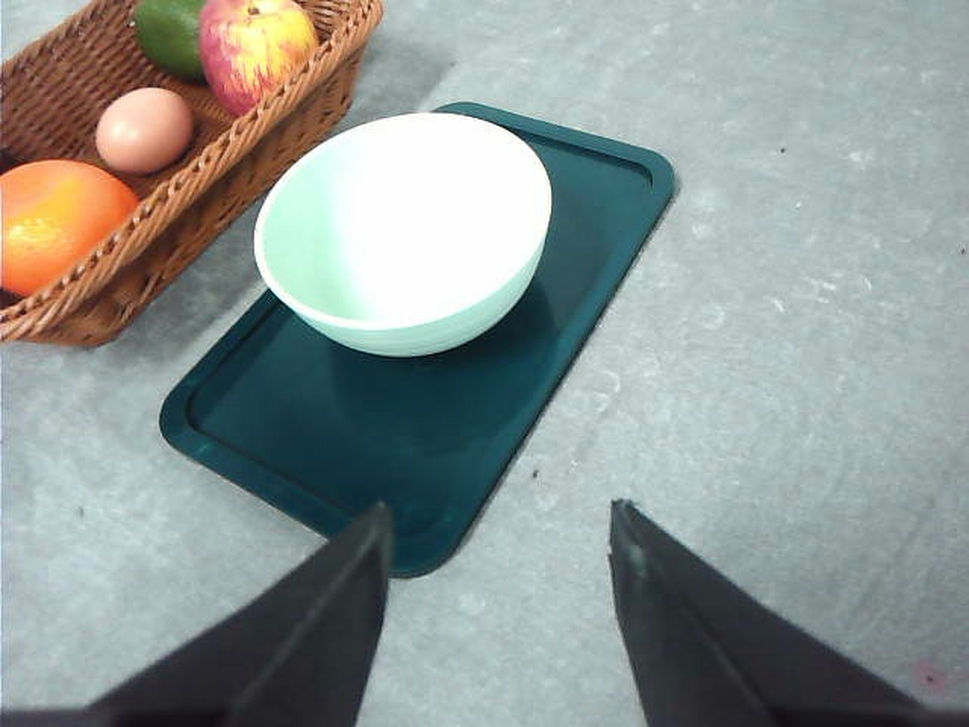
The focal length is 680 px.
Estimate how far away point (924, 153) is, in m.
0.372
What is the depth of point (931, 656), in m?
0.242
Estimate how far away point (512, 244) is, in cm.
32.7
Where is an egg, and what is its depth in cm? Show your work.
Pixel: (144, 129)
Edge pixels: (145, 88), (145, 173)
Size in pixels = 173 - 88 = 85 px
Actual size ~ 4.8 cm
Depth = focal length * actual size / size in pixels = 680 * 4.8 / 85 = 38.4 cm
